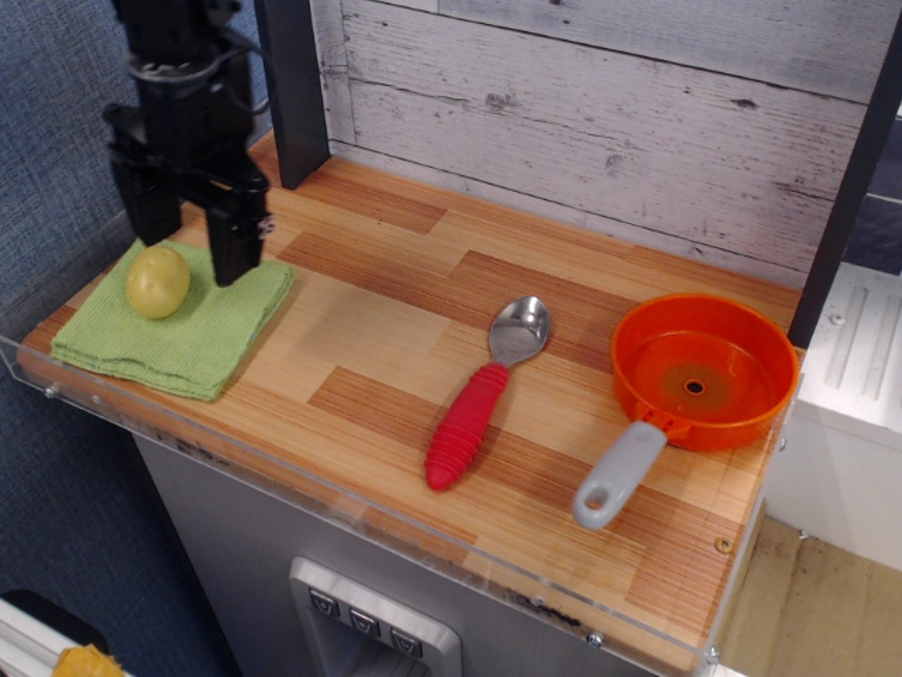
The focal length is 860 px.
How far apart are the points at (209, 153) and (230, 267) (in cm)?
5.5
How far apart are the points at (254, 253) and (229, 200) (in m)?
0.043
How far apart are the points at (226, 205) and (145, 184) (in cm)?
6.2
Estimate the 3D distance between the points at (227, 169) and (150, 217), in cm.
7.6
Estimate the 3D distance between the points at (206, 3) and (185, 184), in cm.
9.2
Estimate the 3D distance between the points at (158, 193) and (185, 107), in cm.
7.9
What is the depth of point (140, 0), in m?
0.345
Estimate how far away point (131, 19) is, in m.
0.351
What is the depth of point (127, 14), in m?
0.350
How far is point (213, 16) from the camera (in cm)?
35.5
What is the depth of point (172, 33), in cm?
35.3
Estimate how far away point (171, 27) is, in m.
0.352
